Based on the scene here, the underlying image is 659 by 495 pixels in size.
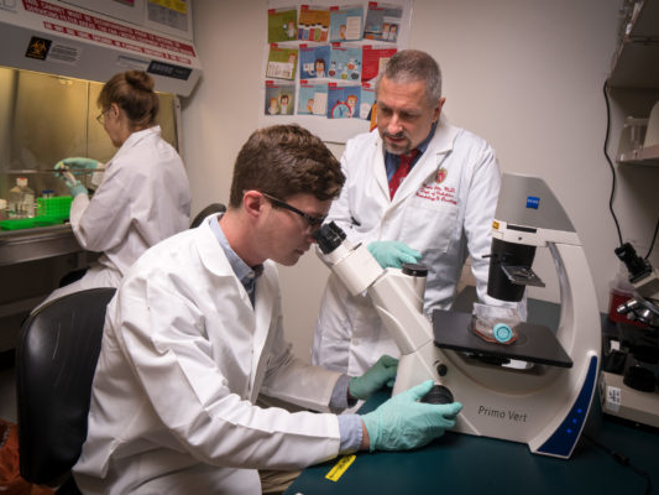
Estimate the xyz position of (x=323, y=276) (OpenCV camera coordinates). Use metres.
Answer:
(-0.04, 0.19, 2.87)

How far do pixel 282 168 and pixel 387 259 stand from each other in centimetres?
57

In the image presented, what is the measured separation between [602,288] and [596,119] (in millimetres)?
807

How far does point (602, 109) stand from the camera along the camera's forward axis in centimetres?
211

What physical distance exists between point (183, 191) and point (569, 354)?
74.2 inches

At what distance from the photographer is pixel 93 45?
243 cm

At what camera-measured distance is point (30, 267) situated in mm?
2863

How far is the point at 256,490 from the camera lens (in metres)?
1.03

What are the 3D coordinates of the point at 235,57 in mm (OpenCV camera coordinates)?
(-623, -1256, 2965)

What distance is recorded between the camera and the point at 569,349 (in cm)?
98

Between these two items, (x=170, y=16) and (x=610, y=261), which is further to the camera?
(x=170, y=16)

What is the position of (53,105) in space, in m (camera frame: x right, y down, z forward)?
(-1.69, -0.87, 2.74)

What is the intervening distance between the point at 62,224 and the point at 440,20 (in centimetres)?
232

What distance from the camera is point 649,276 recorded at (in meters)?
1.59

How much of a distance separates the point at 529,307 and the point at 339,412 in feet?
3.97

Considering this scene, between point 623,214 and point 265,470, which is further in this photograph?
point 623,214

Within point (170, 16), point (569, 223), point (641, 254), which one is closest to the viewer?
point (569, 223)

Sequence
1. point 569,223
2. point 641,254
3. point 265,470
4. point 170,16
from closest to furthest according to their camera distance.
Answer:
1. point 569,223
2. point 265,470
3. point 641,254
4. point 170,16

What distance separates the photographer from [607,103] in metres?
2.10

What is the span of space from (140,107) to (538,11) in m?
1.97

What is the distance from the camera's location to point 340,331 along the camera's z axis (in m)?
1.67

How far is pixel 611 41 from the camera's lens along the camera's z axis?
206cm

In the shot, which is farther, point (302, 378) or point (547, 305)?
point (547, 305)
